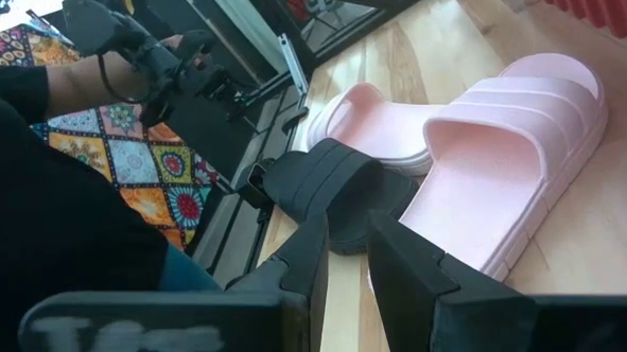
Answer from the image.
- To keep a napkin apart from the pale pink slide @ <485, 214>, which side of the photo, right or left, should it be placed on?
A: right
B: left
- B
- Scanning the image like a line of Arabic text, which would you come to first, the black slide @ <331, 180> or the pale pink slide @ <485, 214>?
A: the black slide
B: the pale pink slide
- B
